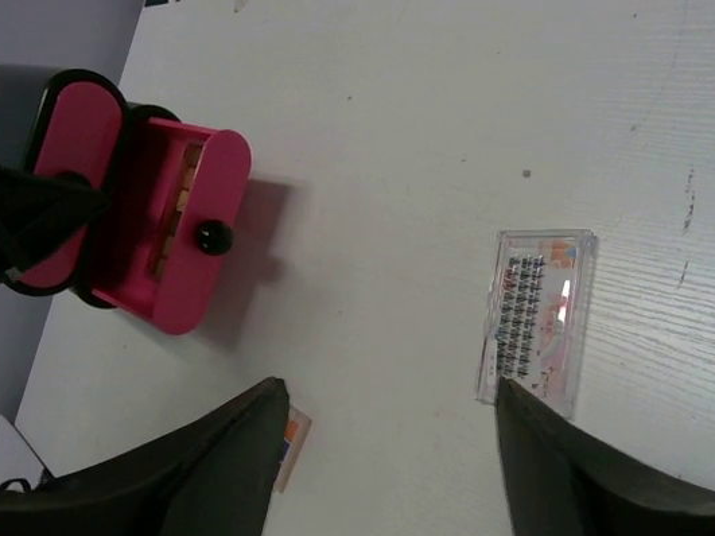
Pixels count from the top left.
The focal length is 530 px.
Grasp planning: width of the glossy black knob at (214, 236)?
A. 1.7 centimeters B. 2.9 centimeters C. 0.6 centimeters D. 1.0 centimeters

B.

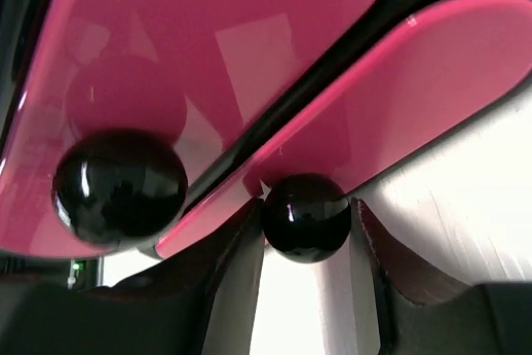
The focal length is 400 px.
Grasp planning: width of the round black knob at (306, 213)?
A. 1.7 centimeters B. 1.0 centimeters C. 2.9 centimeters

C.

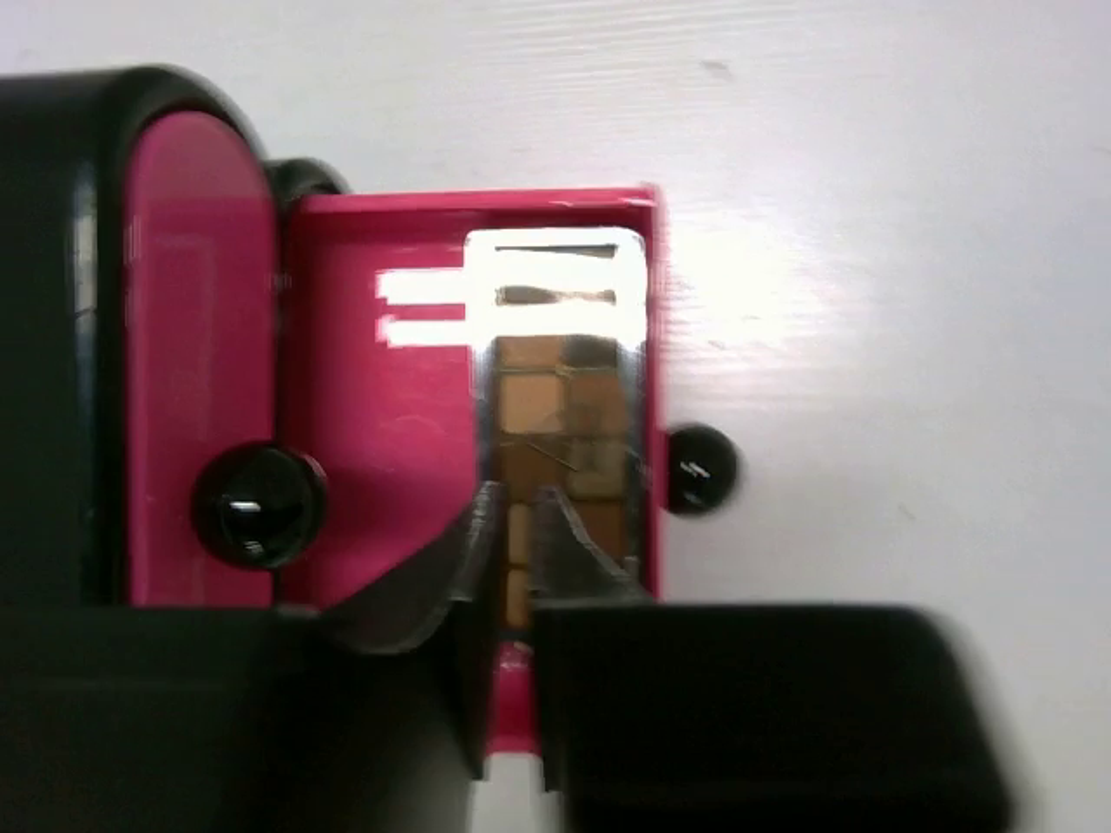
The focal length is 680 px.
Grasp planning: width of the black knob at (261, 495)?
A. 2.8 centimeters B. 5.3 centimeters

A.

